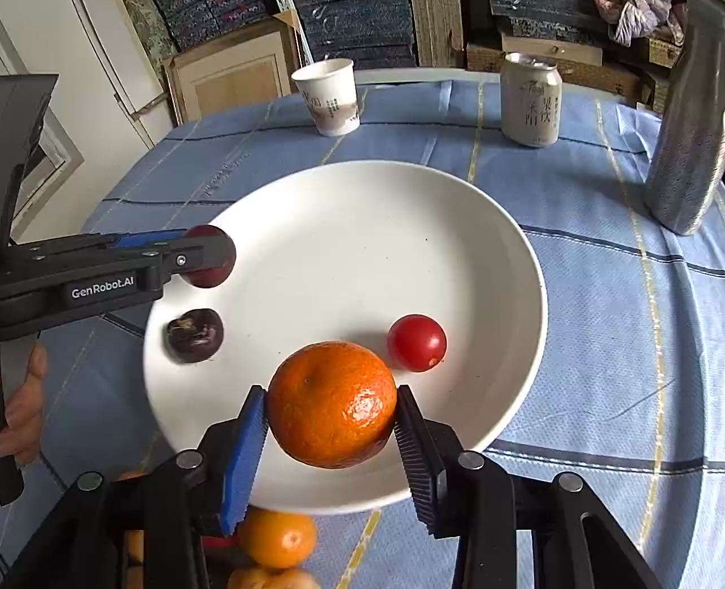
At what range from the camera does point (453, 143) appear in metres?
0.332

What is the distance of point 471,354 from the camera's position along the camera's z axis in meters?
0.186

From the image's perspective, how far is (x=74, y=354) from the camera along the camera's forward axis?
26.0 cm

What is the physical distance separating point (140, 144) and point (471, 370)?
5.126ft

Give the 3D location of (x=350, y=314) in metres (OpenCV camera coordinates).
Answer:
(-0.008, 0.013, 0.221)

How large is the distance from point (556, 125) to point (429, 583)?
1.277ft

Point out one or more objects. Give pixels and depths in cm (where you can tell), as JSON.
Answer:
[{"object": "drink can", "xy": [531, 99], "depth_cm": 26.5}, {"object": "silver bottle", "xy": [693, 130]}, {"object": "dark red plum", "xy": [212, 277], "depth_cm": 19.5}, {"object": "dark brown mangosteen-like fruit", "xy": [195, 335], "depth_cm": 20.1}, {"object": "paper cup", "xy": [330, 96], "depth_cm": 34.1}, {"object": "white plate", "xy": [363, 237], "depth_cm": 25.9}]

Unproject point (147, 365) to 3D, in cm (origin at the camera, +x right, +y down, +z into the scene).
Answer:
(-13.7, 4.5, 18.8)

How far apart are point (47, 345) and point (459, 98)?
0.591 meters

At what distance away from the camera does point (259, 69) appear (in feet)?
3.392

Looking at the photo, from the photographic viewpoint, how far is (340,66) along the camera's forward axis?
350mm

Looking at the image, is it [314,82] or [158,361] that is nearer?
[158,361]

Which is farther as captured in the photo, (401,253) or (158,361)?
(401,253)

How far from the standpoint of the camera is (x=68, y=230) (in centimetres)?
93.9

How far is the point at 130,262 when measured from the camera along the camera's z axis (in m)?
0.106

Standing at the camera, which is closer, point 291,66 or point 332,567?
point 332,567

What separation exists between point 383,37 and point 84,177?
121.0 cm

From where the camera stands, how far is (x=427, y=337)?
0.565 feet
